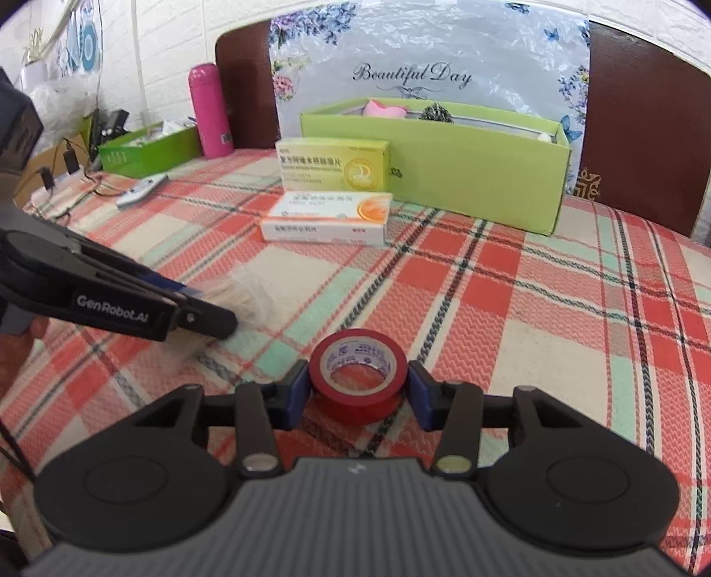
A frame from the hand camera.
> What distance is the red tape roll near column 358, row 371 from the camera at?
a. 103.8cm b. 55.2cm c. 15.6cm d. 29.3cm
c
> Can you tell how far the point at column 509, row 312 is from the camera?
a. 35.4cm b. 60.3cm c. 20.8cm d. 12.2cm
c
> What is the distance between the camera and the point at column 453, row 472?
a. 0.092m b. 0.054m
b
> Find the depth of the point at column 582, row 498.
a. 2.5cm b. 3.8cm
b
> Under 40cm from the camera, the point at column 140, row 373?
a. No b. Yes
b
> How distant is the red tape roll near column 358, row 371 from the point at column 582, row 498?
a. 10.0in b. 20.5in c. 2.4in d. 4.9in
d
